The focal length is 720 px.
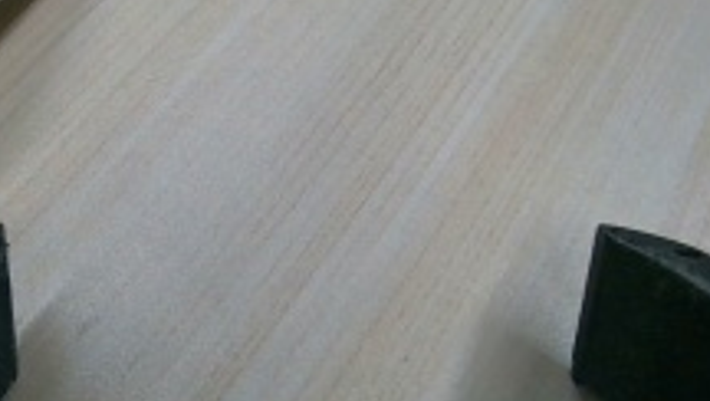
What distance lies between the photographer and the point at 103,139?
11.8 cm

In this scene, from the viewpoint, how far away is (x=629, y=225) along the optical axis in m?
0.125

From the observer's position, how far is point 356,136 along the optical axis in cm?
12.6

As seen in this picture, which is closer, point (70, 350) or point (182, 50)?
point (70, 350)

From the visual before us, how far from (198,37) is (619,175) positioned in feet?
0.256

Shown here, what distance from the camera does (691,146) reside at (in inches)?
5.32

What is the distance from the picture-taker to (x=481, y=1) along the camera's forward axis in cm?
14.5

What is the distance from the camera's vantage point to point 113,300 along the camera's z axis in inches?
4.14

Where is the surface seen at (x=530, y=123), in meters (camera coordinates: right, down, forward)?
(0.030, -0.013, 0.133)

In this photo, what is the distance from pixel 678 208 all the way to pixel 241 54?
0.079m

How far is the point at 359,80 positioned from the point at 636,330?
0.214 ft

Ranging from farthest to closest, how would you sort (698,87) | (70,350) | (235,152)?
(698,87) → (235,152) → (70,350)

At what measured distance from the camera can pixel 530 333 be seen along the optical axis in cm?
11.3

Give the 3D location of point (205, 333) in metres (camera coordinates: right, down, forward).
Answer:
(-0.023, 0.020, 0.105)

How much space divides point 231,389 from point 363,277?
1.06 inches

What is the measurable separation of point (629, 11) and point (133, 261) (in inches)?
4.18

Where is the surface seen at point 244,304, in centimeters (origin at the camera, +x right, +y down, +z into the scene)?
(-1.7, 1.6, 10.8)

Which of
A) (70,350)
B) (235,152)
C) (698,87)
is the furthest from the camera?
(698,87)

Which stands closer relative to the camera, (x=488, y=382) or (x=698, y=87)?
(x=488, y=382)

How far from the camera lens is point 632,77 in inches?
5.55

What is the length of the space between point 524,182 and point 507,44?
1.18 inches

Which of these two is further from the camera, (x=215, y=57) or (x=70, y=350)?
(x=215, y=57)

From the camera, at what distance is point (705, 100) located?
140mm
